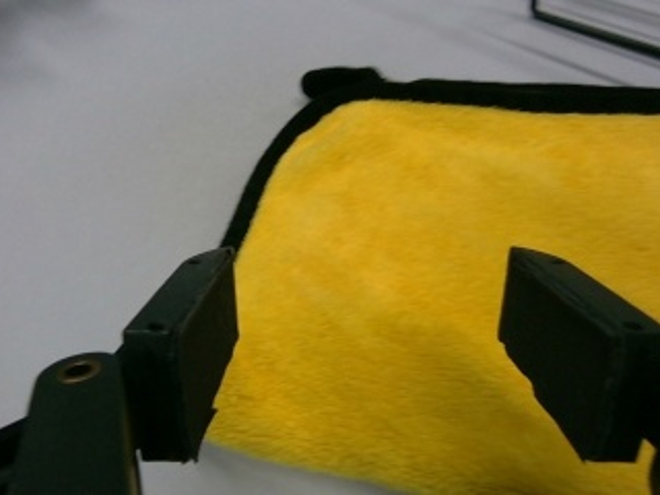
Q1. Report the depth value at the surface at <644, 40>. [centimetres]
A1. 21.4 cm.

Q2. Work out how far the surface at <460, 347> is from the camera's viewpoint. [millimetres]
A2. 144 mm.

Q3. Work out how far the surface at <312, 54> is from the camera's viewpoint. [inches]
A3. 9.8 in.

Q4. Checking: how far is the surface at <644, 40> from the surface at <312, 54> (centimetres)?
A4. 16.5 cm.

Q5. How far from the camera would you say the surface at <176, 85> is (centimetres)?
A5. 25.3 cm.

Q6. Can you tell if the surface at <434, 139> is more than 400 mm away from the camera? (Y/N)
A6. N.

